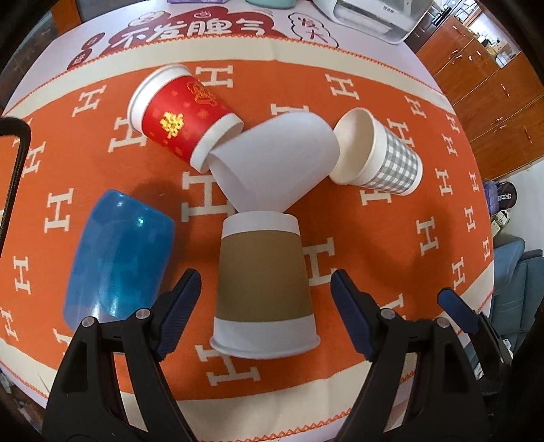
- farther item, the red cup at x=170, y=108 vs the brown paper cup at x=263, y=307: The red cup.
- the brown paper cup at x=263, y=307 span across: 2.1 in.
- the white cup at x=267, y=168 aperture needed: 2.5 in.
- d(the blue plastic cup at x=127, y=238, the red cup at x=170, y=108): 3.7 in.
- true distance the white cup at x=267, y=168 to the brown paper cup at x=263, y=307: 3.3 in.
